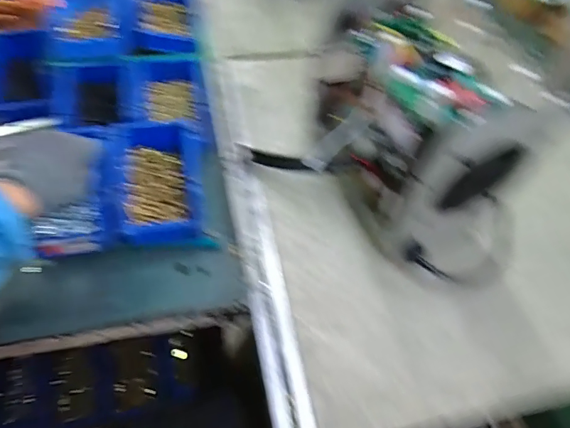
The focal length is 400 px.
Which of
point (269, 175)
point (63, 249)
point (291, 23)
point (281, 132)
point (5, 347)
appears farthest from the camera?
point (291, 23)

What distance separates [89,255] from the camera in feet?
1.66

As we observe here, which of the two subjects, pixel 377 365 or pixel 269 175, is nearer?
pixel 377 365

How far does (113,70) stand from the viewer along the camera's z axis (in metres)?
0.64

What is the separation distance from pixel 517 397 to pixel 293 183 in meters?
0.38

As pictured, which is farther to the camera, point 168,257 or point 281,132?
point 281,132

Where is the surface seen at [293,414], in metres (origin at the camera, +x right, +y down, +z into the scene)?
(0.009, 0.210, 0.422)

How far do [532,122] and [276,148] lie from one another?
1.292 feet

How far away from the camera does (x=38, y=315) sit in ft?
1.52

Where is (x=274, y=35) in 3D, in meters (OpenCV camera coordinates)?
(-0.024, -0.411, 0.927)

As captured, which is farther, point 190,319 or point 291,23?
point 291,23

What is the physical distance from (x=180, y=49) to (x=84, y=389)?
25.31 inches

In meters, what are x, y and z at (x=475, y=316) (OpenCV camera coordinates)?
(0.229, 0.123, 0.485)

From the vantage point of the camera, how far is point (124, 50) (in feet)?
2.14

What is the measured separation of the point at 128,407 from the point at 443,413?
1.902 feet

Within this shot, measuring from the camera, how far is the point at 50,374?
0.77 m

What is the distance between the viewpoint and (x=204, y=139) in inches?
22.68

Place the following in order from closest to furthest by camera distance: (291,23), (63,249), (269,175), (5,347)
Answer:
(5,347) < (63,249) < (269,175) < (291,23)

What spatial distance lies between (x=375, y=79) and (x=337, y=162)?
0.400ft

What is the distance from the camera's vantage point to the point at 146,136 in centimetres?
55.8

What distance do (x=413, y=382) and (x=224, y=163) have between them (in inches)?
16.20

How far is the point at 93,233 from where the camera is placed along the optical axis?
0.48m

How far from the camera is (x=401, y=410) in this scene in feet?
1.40
